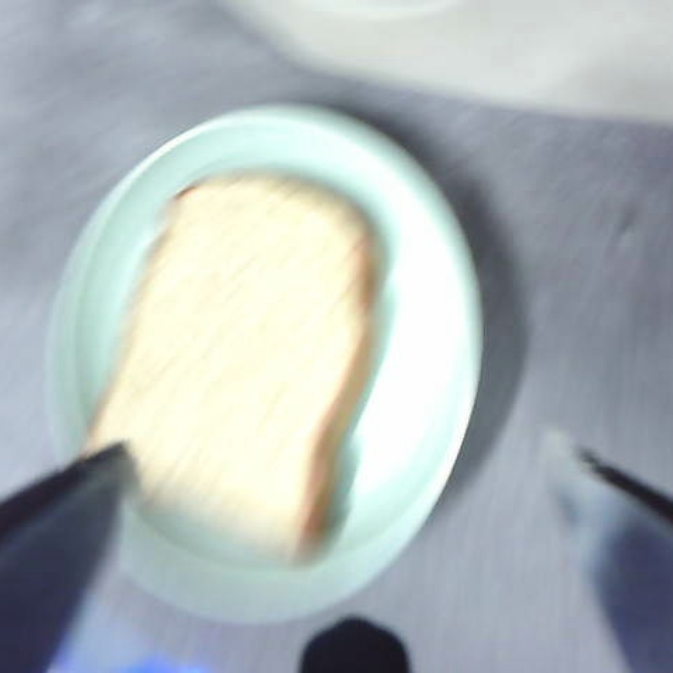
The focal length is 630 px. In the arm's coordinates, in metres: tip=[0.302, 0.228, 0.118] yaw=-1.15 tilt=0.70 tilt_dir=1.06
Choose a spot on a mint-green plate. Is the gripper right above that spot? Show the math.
Mint-green plate: pixel (404, 440)
Spot straight below the gripper: (480, 453)
Error right in the image ≈ -0.029 m
Error up in the image ≈ 0.004 m
Image right, in the arm's axes = (cos(yaw), sin(yaw)) = (cos(-1.15), sin(-1.15)) = (0.408, -0.913)
Image up, in the arm's axes = (-sin(yaw), cos(yaw)) = (0.913, 0.408)
Move = error right * image right + error up * image up = -0.029 * (0.408, -0.913) + 0.004 * (0.913, 0.408) = (-0.008, 0.028) m
Target = tip + move = (0.302, 0.228) + (-0.008, 0.028) = (0.294, 0.256) m
Distance to move = sqrt((-0.008)^2 + 0.028^2) = 0.029 m
Lined up (within 0.02 m)? 0.029 >= 0.02, so no
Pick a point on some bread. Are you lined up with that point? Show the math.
Bread: pixel (232, 396)
Spot straight below the gripper: (480, 453)
Error right in the image ≈ -0.096 m
Error up in the image ≈ 0.021 m
Image right, in the arm's axes = (cos(yaw), sin(yaw)) = (cos(-1.15), sin(-1.15)) = (0.408, -0.913)
Image up, in the arm's axes = (-sin(yaw), cos(yaw)) = (0.913, 0.408)
Move = error right * image right + error up * image up = -0.096 * (0.408, -0.913) + 0.021 * (0.913, 0.408) = (-0.020, 0.096) m
Target = tip + move = (0.302, 0.228) + (-0.020, 0.096) = (0.282, 0.324) m
Distance to move = sqrt((-0.020)^2 + 0.096^2) = 0.098 m
Lined up (within 0.02 m)? 0.098 >= 0.02, so no
